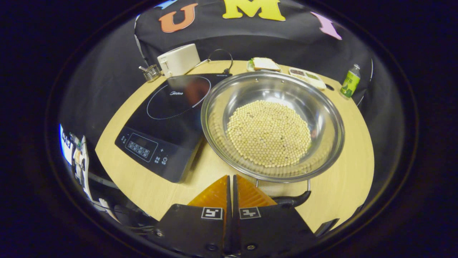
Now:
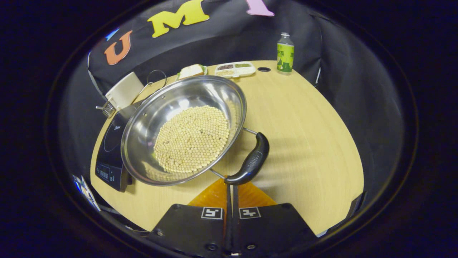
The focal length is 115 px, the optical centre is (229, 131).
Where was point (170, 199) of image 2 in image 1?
hidden
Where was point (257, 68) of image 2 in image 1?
[324, 84]
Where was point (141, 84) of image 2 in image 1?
[198, 58]
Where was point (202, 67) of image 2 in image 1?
[276, 64]
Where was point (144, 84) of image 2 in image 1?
[201, 58]
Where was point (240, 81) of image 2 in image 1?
hidden
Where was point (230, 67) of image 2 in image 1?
[302, 74]
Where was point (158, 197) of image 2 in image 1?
hidden
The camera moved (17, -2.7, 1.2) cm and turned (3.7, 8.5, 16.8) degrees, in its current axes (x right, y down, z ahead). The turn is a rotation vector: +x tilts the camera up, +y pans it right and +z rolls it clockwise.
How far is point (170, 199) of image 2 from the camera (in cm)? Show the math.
Match in image 1: hidden, so can't triangulate
Depth: about 16.2 cm
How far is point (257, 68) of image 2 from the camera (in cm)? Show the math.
Match in image 1: (324, 84)
Lens distortion: too large to triangulate
Depth: about 40.5 cm
